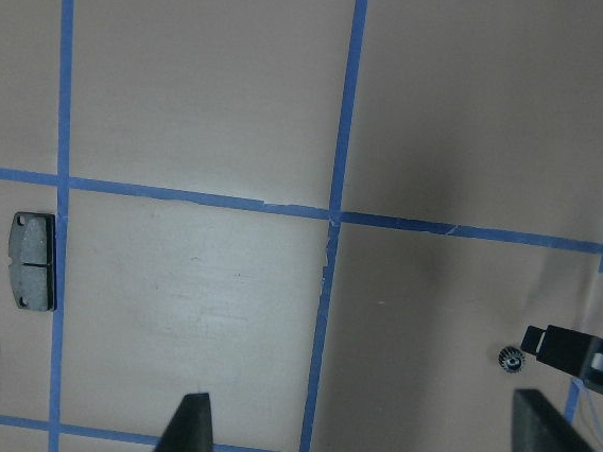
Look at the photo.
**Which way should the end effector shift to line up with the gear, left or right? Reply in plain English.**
The gear? right.

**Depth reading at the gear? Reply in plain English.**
I'd estimate 44.9 centimeters.

